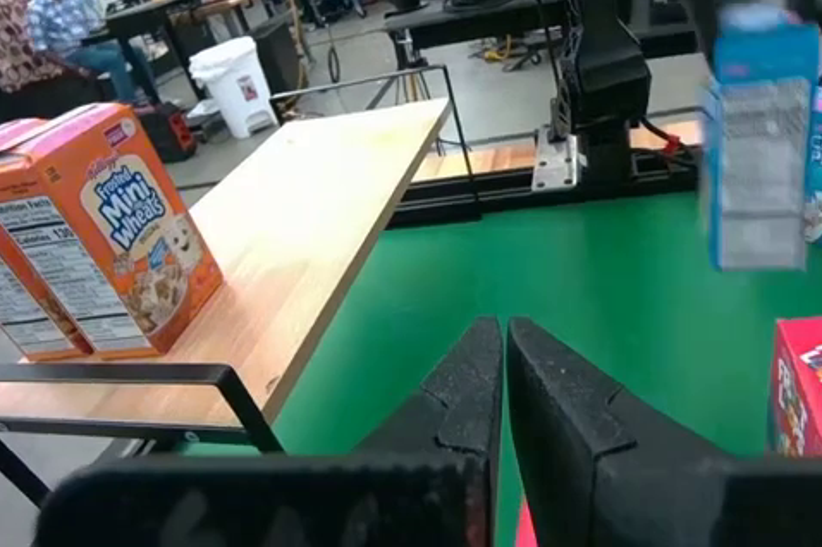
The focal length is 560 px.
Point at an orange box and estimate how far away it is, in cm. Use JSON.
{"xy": [74, 188], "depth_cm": 26.1}
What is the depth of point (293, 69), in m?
4.133
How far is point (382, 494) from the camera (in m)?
0.036
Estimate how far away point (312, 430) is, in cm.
43.6
